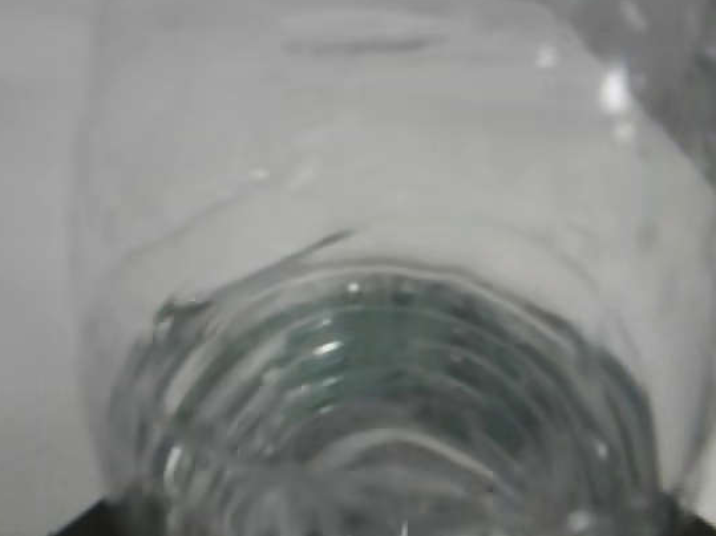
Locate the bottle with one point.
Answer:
(405,361)

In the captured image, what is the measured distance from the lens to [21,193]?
269 millimetres

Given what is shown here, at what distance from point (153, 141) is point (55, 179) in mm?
57

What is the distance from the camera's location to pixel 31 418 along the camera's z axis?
0.181m

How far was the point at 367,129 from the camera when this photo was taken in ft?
1.161

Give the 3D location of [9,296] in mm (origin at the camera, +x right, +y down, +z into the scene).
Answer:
(-115, 9, 219)

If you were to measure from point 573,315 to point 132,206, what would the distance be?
185 millimetres

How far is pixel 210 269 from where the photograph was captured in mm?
248

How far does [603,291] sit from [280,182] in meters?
0.150

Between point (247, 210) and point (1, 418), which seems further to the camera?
point (247, 210)

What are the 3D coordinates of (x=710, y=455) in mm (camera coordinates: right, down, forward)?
(103, 55, 193)

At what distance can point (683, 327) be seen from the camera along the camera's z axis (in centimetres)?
25.2

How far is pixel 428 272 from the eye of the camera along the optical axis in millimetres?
258

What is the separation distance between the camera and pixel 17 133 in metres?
0.308

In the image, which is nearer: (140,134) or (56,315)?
(56,315)

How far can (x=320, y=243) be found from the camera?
0.269 metres

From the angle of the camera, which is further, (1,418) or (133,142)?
(133,142)

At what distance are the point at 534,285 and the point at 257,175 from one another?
13.8cm
